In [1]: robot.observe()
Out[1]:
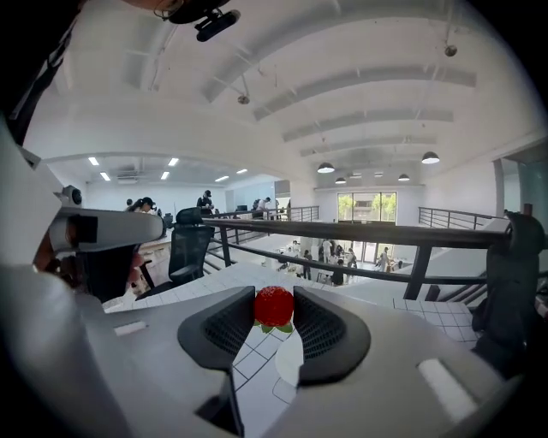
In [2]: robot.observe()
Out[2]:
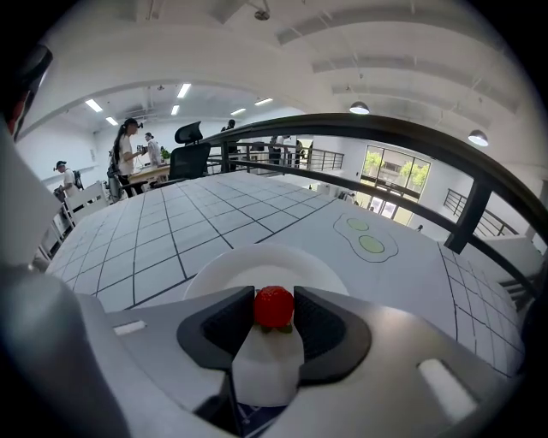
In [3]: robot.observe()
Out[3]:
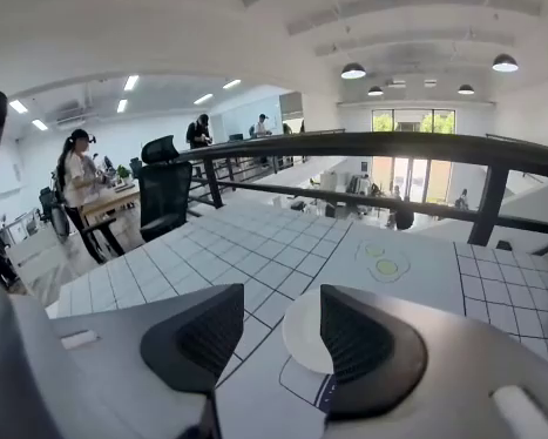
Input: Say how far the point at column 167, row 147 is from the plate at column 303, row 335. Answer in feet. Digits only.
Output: 4.3
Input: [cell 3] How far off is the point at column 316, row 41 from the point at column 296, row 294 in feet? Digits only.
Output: 18.7
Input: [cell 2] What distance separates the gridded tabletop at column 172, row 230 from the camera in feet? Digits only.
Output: 0.6
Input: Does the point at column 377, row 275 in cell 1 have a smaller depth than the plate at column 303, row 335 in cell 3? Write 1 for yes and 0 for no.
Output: 0
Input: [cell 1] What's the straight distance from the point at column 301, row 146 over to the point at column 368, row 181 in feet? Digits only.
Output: 11.6
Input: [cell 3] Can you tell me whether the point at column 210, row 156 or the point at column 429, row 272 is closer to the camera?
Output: point at column 429, row 272
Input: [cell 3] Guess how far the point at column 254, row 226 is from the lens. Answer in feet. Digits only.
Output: 1.9
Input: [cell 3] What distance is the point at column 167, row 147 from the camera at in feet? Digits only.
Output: 3.5
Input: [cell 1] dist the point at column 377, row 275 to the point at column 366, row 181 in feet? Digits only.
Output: 21.1
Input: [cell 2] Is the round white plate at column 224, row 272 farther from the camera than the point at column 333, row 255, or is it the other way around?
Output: point at column 333, row 255
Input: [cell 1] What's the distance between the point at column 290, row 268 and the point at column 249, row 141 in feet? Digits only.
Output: 15.2
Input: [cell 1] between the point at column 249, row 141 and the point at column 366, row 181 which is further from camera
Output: point at column 366, row 181
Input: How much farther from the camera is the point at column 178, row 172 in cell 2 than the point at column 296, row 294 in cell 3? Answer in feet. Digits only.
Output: 2.2
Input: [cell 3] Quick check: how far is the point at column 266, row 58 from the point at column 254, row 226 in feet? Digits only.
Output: 13.4
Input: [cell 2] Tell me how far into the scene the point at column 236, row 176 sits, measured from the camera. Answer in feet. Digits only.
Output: 1.9
